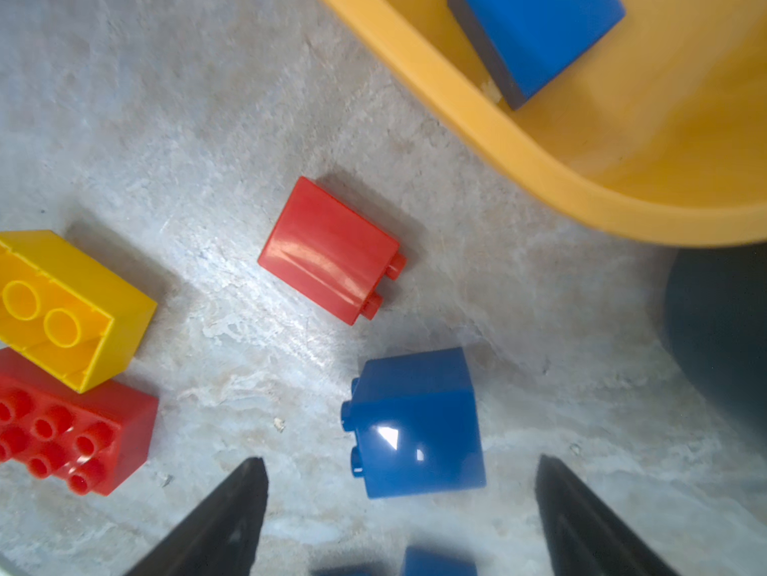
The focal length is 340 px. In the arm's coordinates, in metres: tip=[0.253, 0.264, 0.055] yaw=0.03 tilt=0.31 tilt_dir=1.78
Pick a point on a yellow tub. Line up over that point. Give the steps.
Yellow tub: pixel (570, 191)
Spot straight below the gripper: (400, 448)
Error right in the image ≈ 0.029 m
Error up in the image ≈ 0.070 m
Image right, in the arm's axes = (cos(yaw), sin(yaw)) = (cos(0.03), sin(0.03)) = (1.000, 0.030)
Image up, in the arm's axes = (-sin(yaw), cos(yaw)) = (-0.030, 1.000)
Move = error right * image right + error up * image up = 0.029 * (1.000, 0.030) + 0.070 * (-0.030, 1.000) = (0.027, 0.071) m
New position = tip + move = (0.253, 0.264) + (0.027, 0.071) = (0.280, 0.335) m
Distance to move = sqrt(0.027^2 + 0.071^2) = 0.076 m
Lined up already (within 0.02 m)? 0.076 >= 0.02, so no
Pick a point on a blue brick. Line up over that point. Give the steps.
Blue brick: pixel (414, 426)
Spot straight below the gripper: (400, 448)
Error right in the image ≈ 0.004 m
Error up in the image ≈ 0.007 m
Image right, in the arm's axes = (cos(yaw), sin(yaw)) = (cos(0.03), sin(0.03)) = (1.000, 0.030)
Image up, in the arm's axes = (-sin(yaw), cos(yaw)) = (-0.030, 1.000)
Move = error right * image right + error up * image up = 0.004 * (1.000, 0.030) + 0.007 * (-0.030, 1.000) = (0.004, 0.007) m
New position = tip + move = (0.253, 0.264) + (0.004, 0.007) = (0.257, 0.271) m
Distance to move = sqrt(0.004^2 + 0.007^2) = 0.008 m
Lined up already (within 0.02 m)? 0.008 < 0.02, so yes
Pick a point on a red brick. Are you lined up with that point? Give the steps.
Red brick: pixel (328, 249)
Spot straight below the gripper: (400, 448)
Error right in the image ≈ -0.025 m
Error up in the image ≈ 0.057 m
Image right, in the arm's axes = (cos(yaw), sin(yaw)) = (cos(0.03), sin(0.03)) = (1.000, 0.030)
Image up, in the arm's axes = (-sin(yaw), cos(yaw)) = (-0.030, 1.000)
Move = error right * image right + error up * image up = -0.025 * (1.000, 0.030) + 0.057 * (-0.030, 1.000) = (-0.027, 0.056) m
New position = tip + move = (0.253, 0.264) + (-0.027, 0.056) = (0.226, 0.320) m
Distance to move = sqrt((-0.027)^2 + 0.056^2) = 0.062 m
Lined up (within 0.02 m)? 0.062 >= 0.02, so no
